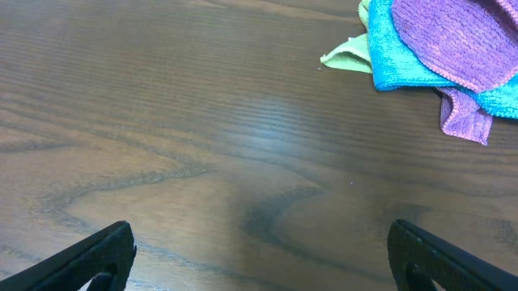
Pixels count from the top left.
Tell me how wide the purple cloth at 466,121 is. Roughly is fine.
4 centimeters
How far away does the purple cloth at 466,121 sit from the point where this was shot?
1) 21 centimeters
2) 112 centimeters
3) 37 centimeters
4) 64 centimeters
1
